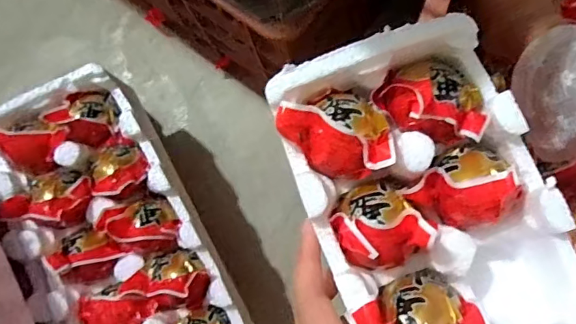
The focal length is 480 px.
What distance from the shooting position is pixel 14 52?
23.66 inches

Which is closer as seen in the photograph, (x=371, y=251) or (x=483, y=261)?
(x=371, y=251)

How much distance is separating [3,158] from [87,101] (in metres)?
0.08

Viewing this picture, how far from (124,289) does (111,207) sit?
0.07 meters

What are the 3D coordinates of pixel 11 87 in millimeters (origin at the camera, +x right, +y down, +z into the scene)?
(-311, -87, 578)

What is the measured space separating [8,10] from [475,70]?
586mm

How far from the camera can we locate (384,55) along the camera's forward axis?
0.24m

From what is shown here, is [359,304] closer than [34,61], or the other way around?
[359,304]

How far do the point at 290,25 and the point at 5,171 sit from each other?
28.4 cm

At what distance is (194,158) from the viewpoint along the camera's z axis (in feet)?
1.89

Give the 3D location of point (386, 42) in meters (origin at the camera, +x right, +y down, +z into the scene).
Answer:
(0.051, -0.062, 0.239)

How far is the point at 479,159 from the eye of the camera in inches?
9.52

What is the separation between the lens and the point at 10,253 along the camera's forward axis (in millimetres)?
421

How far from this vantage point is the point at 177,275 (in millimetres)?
412

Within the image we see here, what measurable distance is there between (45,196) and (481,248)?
1.133 feet

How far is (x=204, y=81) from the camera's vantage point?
22.89 inches

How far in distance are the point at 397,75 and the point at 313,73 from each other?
0.06 m

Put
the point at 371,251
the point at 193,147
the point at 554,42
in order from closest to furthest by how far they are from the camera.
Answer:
the point at 371,251, the point at 554,42, the point at 193,147

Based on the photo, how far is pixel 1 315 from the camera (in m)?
0.36

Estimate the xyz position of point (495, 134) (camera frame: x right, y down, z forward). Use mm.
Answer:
(114, -15, 251)

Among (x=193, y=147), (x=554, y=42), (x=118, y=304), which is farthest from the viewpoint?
(x=193, y=147)

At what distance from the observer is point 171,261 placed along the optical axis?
1.380 ft

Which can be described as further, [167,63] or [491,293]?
[167,63]
